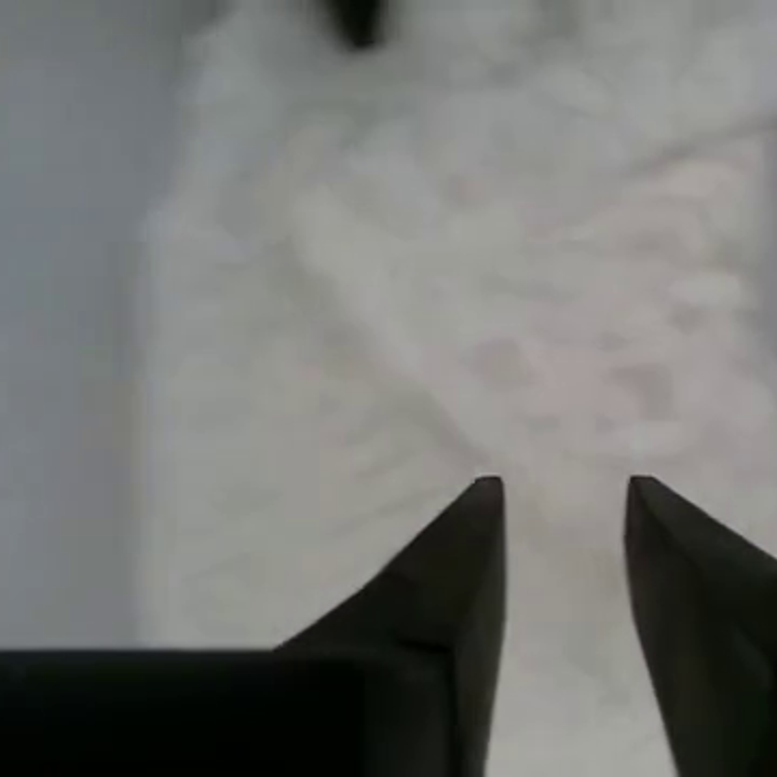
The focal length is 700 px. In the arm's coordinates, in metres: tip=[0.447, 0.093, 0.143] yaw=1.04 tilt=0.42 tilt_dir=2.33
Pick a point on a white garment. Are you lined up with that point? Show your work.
White garment: at (456, 229)
Spot straight below the gripper: (479, 461)
Error right in the image ≈ -0.009 m
Error up in the image ≈ 0.077 m
Image right, in the arm's axes = (cos(yaw), sin(yaw)) = (cos(1.04), sin(1.04)) = (0.506, 0.862)
Image up, in the arm's axes = (-sin(yaw), cos(yaw)) = (-0.862, 0.506)
Move = error right × image right + error up × image up = -0.009 × (0.506, 0.862) + 0.077 × (-0.862, 0.506) = (-0.071, 0.031) m
Goal = tip + move = (0.447, 0.093) + (-0.071, 0.031) = (0.376, 0.124) m
Length of the move = √((-0.071)² + 0.031²) = 0.077 m
Lined up (within 0.02 m)? 0.077 ≥ 0.02, so no
